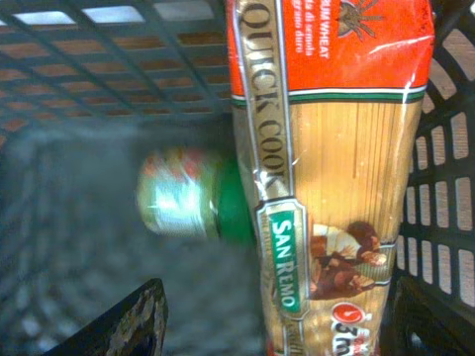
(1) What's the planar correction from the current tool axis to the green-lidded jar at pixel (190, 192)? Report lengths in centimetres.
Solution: Left 6.7 cm, down 3.4 cm.
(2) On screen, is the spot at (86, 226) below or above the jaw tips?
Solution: Above.
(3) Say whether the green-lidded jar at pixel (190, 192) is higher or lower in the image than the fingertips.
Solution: Higher.
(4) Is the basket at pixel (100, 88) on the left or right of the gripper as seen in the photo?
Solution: Left.
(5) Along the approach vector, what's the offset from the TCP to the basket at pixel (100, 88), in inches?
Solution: 6.2 in.
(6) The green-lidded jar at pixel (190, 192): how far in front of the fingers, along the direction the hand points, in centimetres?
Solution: 13.2 cm.
